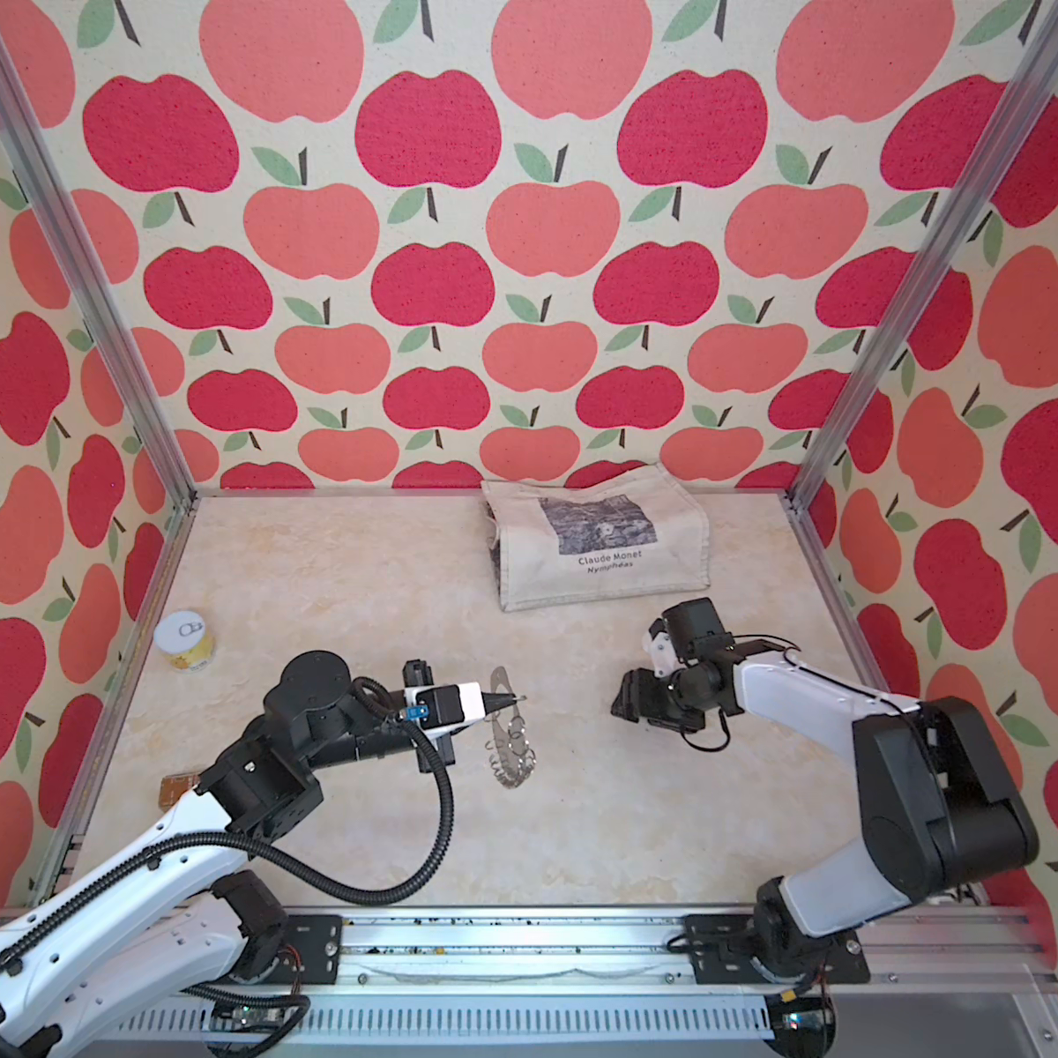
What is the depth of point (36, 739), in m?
0.849
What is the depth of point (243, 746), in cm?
56.0
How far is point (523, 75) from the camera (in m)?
0.793
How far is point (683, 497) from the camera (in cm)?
113.8
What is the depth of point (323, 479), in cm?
127.9
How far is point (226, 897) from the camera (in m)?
0.657
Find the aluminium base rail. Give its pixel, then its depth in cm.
(378, 949), 76.6 cm
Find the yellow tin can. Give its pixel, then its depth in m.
(184, 637), 0.971 m
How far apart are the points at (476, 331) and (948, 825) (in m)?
0.854
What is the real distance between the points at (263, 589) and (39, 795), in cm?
42.2
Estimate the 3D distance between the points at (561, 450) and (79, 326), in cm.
81.3
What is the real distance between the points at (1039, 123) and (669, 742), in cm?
88.9
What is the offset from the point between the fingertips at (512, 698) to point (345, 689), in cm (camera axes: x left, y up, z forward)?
14.4, 3.3, -11.6
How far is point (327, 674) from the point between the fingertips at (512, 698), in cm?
19.7
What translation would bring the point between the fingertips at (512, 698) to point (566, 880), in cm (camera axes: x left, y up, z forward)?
-8.1, -26.3, 16.7
